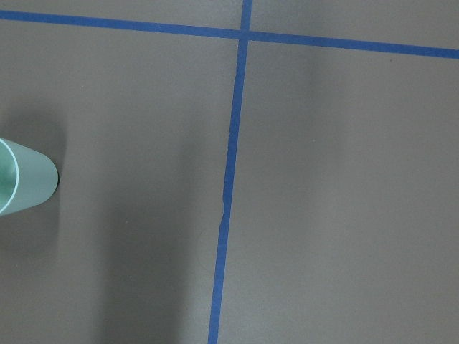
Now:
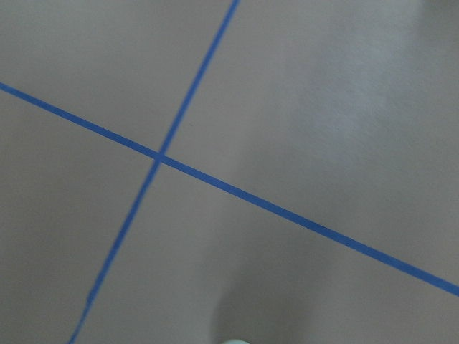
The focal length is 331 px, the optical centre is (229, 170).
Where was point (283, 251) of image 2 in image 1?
[52, 56]
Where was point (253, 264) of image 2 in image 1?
[25, 80]
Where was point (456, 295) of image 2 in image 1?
[223, 39]
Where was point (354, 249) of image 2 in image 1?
[120, 29]
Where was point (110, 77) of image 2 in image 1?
out of view
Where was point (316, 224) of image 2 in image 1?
[77, 18]
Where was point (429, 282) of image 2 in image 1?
[197, 35]
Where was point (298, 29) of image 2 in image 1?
out of view
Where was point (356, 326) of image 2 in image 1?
[140, 101]
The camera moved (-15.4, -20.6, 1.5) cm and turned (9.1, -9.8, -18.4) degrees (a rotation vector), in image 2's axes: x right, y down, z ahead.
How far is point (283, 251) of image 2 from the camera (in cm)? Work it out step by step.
In image 1: (52, 56)
Lens distortion: small
With the camera's turn undone = (52, 56) rotated by (-9.1, 9.8, 18.4) degrees = (156, 81)
Shift in y = 81 - 251 = -170 px
Pixels from centre = 81 - 170 = -89 px
Depth = (focal length * move down - pixels from centre * move ahead) / shift = (331 * (-20.6) - (-89) * 1.5) / (-170) = (-6818.6 - (-133.5)) / (-170) = -6685.1 / (-170) = 39.3 cm
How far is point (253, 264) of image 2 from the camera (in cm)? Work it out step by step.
In image 1: (25, 80)
Lens distortion: small
With the camera's turn undone = (25, 80) rotated by (-9.1, 9.8, 18.4) degrees = (127, 94)
Shift in y = 94 - 264 = -170 px
Pixels from centre = 94 - 170 = -76 px
Depth = (focal length * move down - pixels from centre * move ahead) / shift = (331 * (-20.6) - (-76) * 1.5) / (-170) = (-6818.6 - (-114)) / (-170) = -6704.6 / (-170) = 39.4 cm
